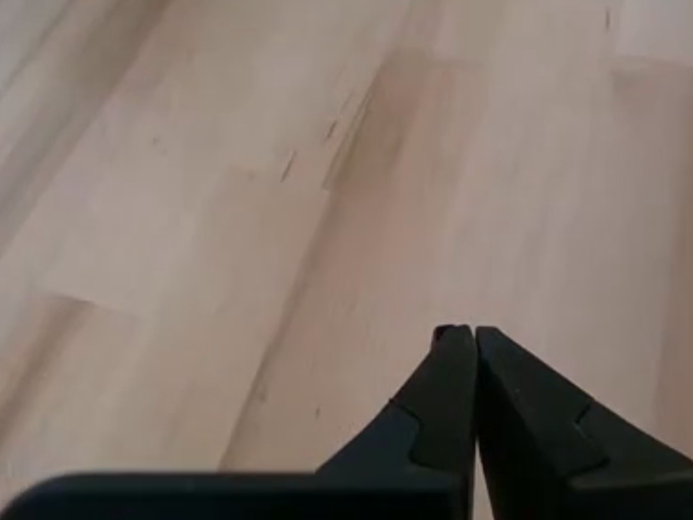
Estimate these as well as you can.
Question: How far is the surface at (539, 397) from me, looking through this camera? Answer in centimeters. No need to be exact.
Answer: 7 centimeters.

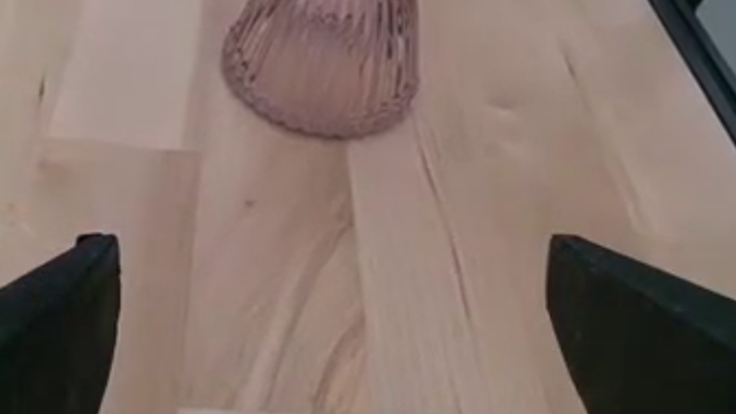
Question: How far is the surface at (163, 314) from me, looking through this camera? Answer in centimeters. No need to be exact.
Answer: 18 centimeters.

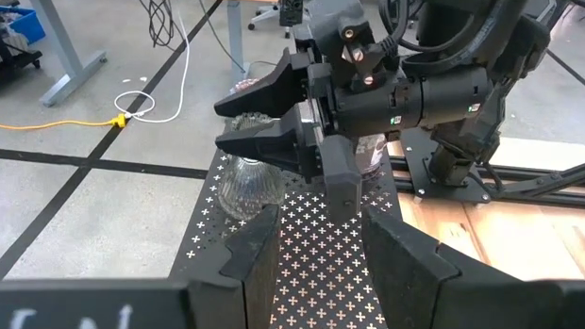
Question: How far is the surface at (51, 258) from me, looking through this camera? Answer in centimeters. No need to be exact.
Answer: 125 centimeters.

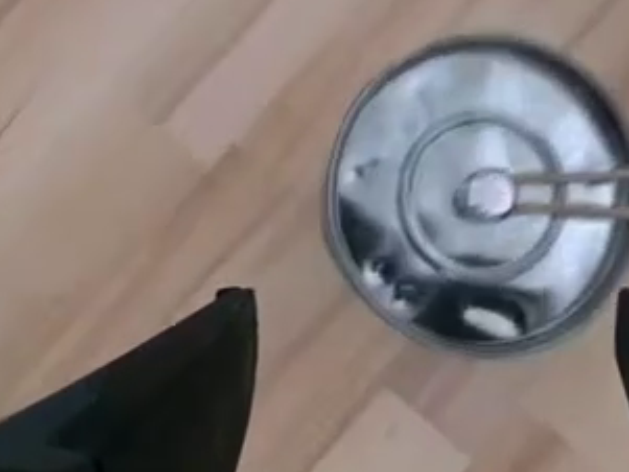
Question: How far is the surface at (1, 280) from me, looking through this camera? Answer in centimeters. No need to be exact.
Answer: 24 centimeters.

